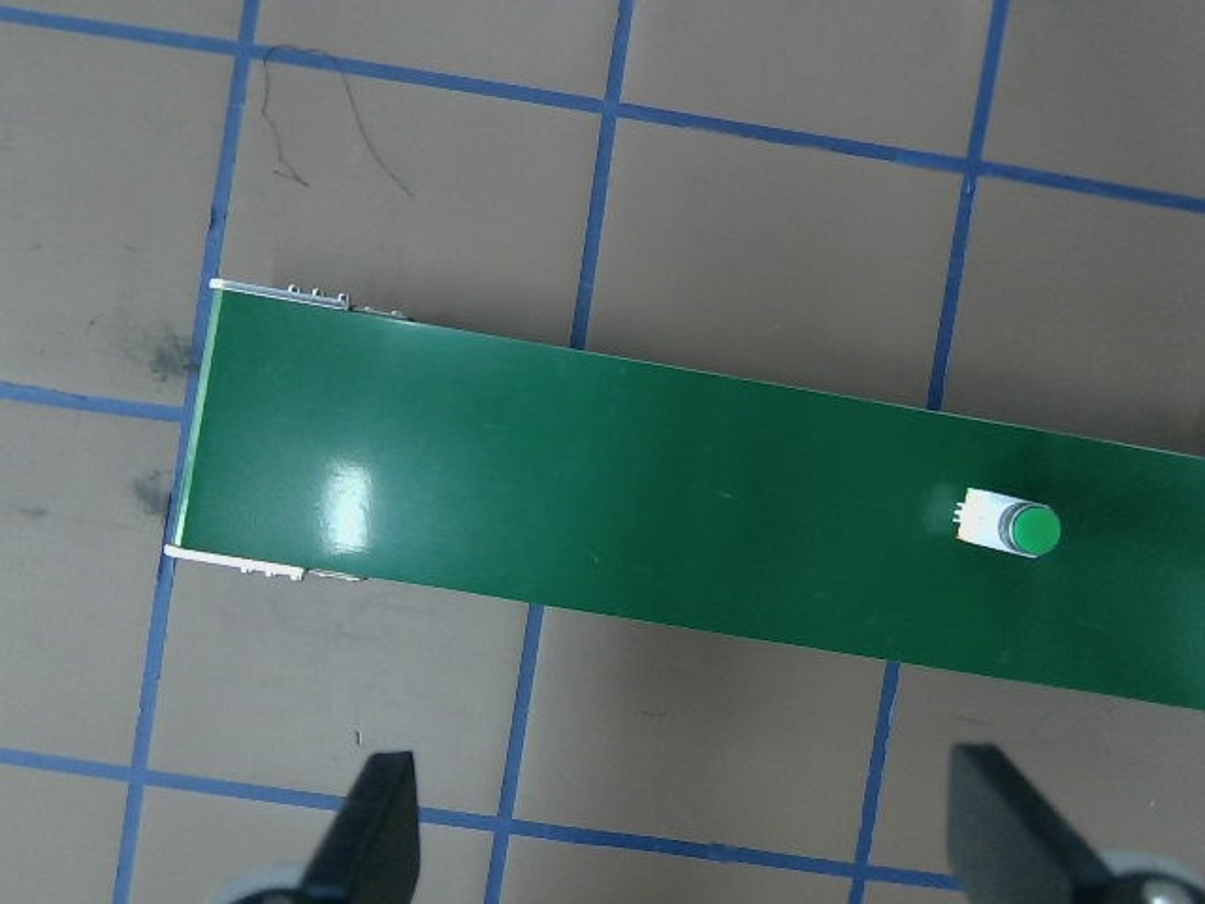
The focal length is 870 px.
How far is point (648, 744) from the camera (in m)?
0.582
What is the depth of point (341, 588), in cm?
57.5
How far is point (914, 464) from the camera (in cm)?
51.5
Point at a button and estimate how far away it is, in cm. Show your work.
Position in the image: (1008, 526)
Edge pixels: (955, 511), (1058, 537)
Apparent size = √((1058 − 955)² + (537 − 511)²) = 106 px
Actual size ≈ 6.1 cm
Distance from the camera = focal length × actual size ÷ apparent size = 870 × 6.1 ÷ 106 = 50.1 cm
